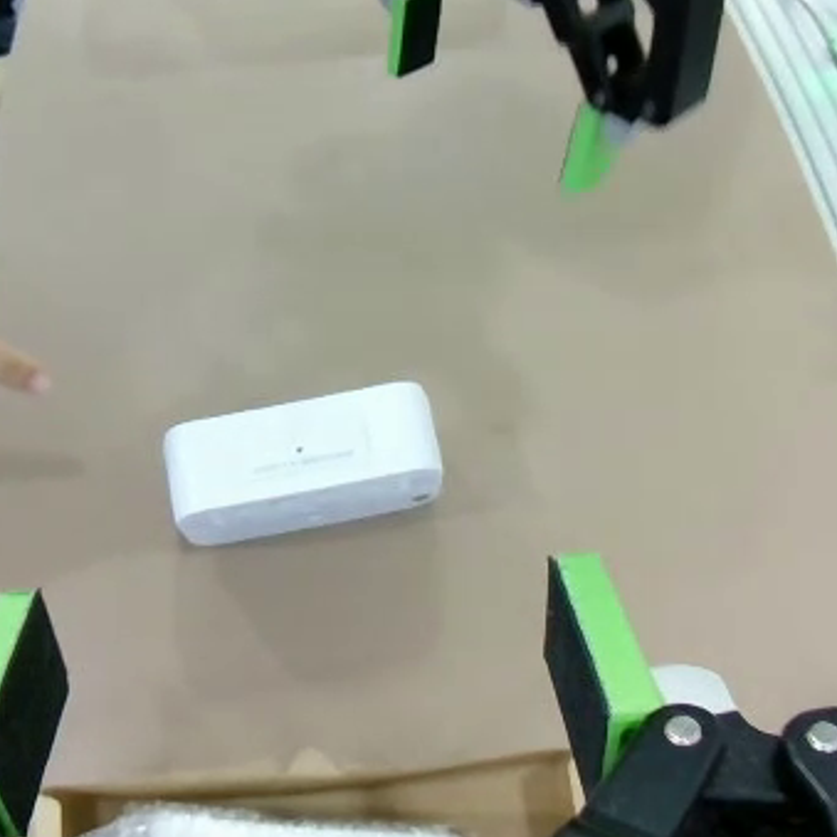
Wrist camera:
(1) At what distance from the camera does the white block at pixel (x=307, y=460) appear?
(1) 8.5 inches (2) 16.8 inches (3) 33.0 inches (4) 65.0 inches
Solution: 2
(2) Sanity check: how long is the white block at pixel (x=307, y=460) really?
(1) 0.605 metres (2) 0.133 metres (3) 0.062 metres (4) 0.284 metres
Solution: 2
